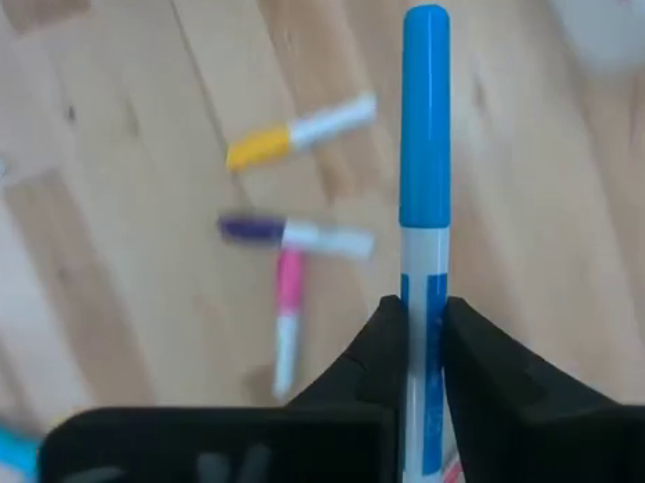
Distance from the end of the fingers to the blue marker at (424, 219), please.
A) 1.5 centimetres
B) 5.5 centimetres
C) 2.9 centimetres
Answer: C) 2.9 centimetres
